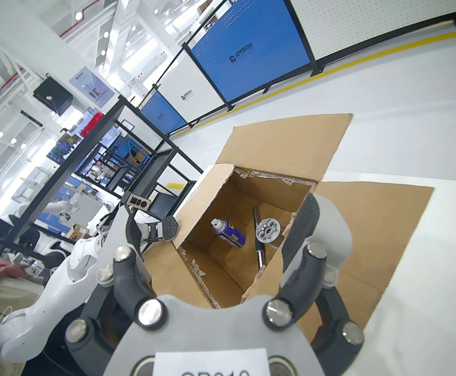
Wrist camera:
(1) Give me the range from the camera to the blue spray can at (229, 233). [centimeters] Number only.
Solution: 42.1
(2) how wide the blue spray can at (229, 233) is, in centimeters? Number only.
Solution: 4.2
